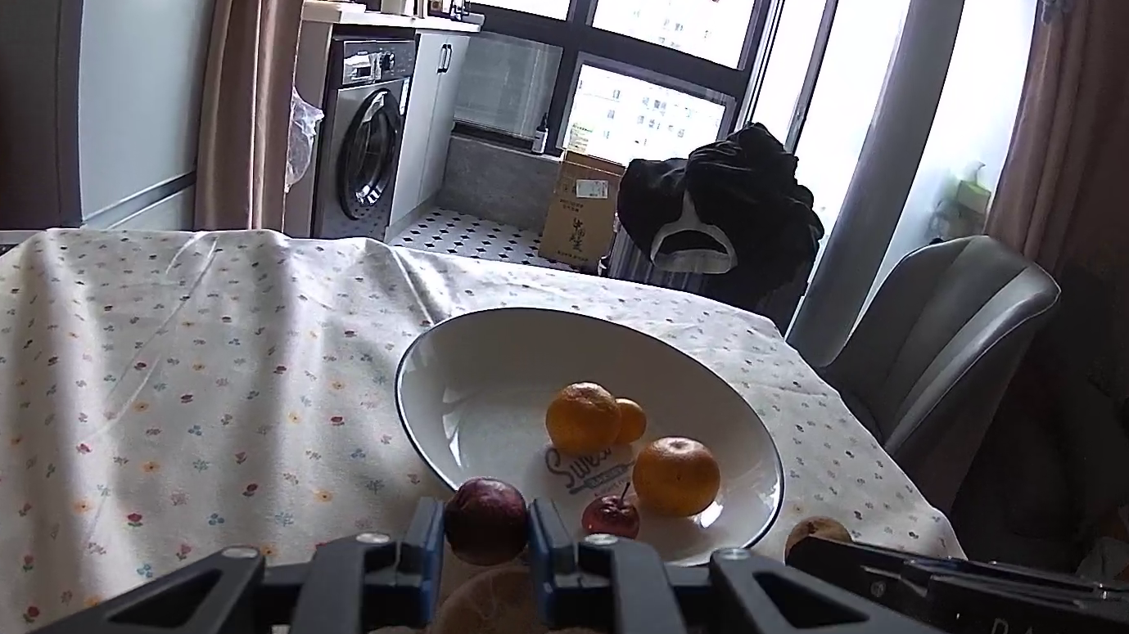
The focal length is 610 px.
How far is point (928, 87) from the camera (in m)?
0.91
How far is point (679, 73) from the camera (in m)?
2.41
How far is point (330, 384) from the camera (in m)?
0.34
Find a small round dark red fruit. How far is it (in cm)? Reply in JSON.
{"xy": [485, 510], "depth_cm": 13.6}
